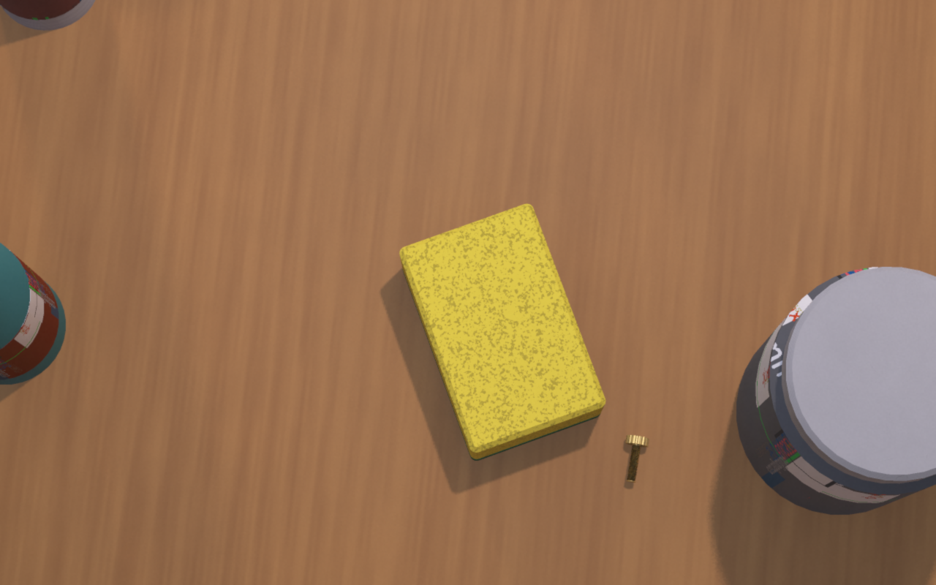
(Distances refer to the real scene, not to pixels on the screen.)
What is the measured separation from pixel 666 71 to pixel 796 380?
0.202 meters

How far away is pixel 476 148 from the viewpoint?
881 millimetres

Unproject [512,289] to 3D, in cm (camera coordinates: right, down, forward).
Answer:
(1.8, -0.1, 83.3)

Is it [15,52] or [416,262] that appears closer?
[416,262]

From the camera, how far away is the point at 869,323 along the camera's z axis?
737 mm

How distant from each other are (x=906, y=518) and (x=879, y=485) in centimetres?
11.5

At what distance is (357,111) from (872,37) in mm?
225

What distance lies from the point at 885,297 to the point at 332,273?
0.247 meters

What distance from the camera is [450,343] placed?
2.720 feet

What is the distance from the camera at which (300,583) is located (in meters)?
0.848

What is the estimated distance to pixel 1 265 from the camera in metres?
0.781

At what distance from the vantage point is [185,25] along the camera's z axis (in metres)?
0.892

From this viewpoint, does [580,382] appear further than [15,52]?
No

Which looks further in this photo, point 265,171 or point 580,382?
point 265,171

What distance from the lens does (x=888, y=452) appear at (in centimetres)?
72.9

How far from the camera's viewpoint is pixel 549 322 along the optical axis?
83.0 cm

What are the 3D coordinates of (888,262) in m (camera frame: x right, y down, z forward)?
(0.179, -0.013, 0.871)

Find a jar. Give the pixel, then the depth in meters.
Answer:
(847, 394), 0.733 meters
